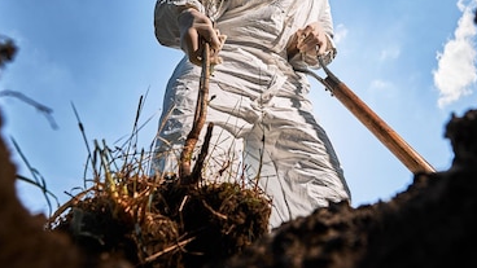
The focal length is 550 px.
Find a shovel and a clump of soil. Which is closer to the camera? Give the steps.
Shovel: pixel (372, 122), depth ~ 167.3 cm
Clump of soil: pixel (163, 223), depth ~ 90.8 cm
Compare the depths: 90.8 < 167.3
Closer to the camera: clump of soil
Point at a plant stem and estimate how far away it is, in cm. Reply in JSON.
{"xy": [197, 121], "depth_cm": 116.0}
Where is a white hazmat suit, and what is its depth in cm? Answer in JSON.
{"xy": [255, 66], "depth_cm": 162.1}
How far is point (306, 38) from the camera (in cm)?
170.8
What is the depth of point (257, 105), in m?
1.53
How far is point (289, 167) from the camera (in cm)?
148.5
